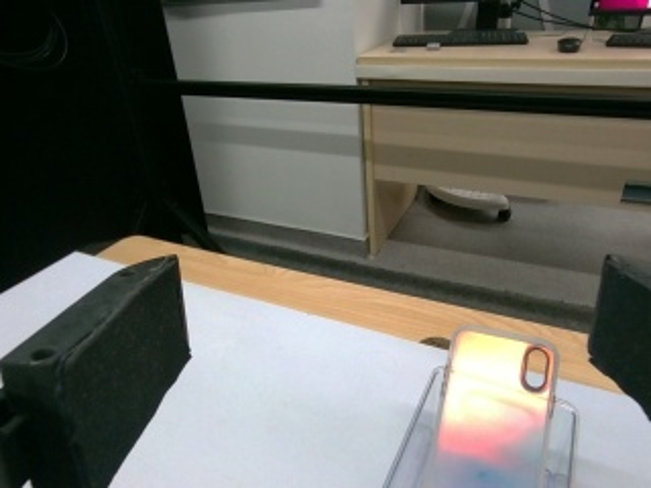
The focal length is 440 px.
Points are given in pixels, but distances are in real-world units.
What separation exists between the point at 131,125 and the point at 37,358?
1.61m

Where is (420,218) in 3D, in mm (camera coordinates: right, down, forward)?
(433, -116, 1999)

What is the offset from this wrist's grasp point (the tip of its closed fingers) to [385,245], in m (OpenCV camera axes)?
(0.237, -0.002, 1.723)

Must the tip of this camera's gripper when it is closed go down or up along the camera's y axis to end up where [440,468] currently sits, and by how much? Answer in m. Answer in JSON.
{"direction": "down", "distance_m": 0.144}

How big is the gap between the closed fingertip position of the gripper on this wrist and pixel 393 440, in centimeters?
29.7

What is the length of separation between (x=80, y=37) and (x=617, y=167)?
1.66 meters

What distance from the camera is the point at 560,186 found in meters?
1.31

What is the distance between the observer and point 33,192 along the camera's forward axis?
1426 mm

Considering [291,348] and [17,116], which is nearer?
[291,348]

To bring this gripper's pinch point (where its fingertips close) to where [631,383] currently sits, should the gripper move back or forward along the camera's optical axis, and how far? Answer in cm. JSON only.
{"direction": "back", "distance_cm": 3.1}

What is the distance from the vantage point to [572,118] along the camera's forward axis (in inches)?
47.39

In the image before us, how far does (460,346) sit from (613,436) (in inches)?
6.10

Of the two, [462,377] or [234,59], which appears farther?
[234,59]

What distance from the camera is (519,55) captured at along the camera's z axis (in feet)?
3.98

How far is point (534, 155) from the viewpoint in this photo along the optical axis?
4.271ft

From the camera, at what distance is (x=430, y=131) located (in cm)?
141.7

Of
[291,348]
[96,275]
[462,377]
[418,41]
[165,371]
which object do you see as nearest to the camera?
[165,371]

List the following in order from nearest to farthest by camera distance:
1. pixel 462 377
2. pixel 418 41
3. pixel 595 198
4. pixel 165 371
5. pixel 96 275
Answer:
pixel 165 371
pixel 462 377
pixel 96 275
pixel 595 198
pixel 418 41

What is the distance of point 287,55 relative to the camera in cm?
147.0

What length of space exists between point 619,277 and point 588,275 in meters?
1.71

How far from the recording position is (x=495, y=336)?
0.32 metres

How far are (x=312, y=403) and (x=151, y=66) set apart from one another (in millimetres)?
1369

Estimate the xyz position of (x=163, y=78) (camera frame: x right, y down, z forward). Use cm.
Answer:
(-51.8, -53.3, 144.3)

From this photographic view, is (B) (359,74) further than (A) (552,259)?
No

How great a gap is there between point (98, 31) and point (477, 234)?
1.53 m

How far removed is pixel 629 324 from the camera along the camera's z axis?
8.0 cm

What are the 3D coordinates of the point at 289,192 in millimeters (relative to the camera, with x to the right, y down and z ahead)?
(-139, -206, 1769)
